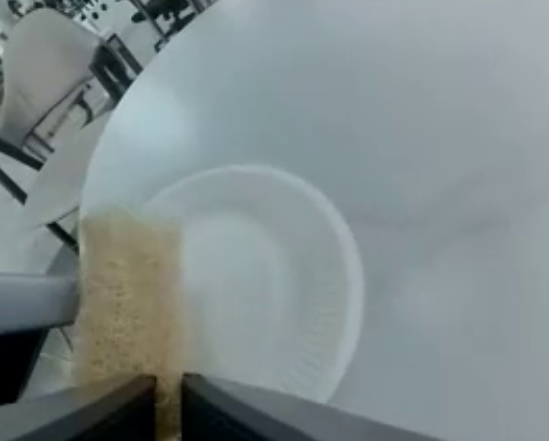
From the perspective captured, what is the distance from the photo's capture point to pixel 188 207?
0.180m

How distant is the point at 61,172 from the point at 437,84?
910 mm

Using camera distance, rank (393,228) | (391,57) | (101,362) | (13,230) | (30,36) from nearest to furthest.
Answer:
(101,362)
(393,228)
(391,57)
(30,36)
(13,230)

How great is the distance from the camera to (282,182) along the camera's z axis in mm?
158

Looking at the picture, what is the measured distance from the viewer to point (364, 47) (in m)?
0.223

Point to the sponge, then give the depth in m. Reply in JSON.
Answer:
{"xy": [130, 308], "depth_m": 0.106}

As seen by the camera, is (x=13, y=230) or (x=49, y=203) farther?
(x=13, y=230)

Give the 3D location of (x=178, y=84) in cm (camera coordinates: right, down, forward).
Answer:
(-9.0, -13.8, 29.6)

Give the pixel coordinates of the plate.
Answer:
(276, 276)

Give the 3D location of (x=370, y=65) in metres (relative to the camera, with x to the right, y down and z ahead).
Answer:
(0.068, -0.102, 0.211)

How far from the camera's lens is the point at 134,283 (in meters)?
0.108

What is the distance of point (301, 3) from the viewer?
29.1 centimetres

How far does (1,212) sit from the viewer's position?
2515 mm

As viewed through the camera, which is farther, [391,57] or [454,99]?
[391,57]

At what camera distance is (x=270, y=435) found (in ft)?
0.226

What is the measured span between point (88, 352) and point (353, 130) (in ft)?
0.574

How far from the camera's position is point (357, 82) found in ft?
0.674

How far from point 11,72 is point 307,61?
1030 mm

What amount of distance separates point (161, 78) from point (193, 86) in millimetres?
64
